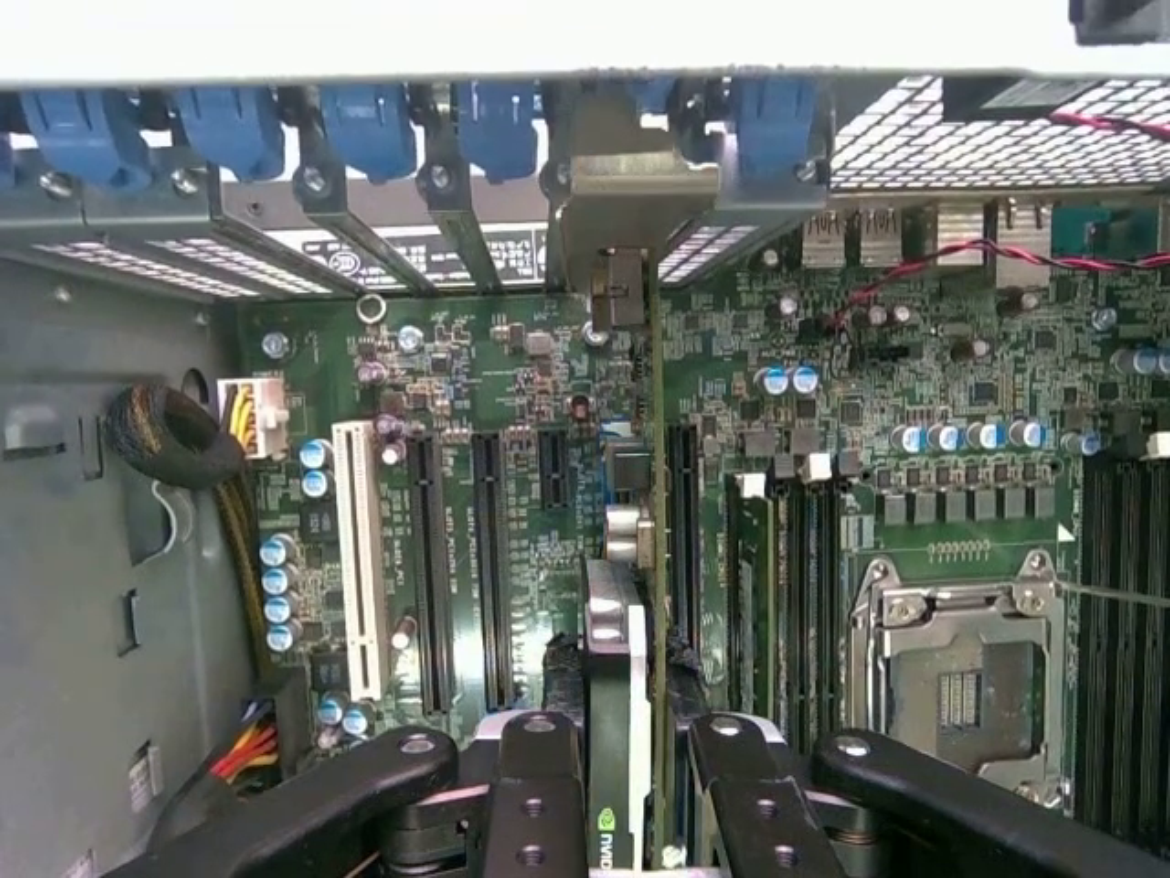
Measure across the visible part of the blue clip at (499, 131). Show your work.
Actual span ≈ 1.1 cm
Edges: (459, 133), (536, 130)
Span in pixels = sqrt((536 - 459)^2 + (133 - 130)^2) = 77 px
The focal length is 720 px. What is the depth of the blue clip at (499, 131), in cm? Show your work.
Depth = focal length * actual span / span in pixels = 720 * 1.1 / 77 = 10.3 cm
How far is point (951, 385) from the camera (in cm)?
23.7
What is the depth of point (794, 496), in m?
0.231
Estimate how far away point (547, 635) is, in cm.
23.7
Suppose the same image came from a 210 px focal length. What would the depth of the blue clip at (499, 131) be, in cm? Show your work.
Depth = focal length * actual span / span in pixels = 210 * 1.1 / 77 = 3.0 cm
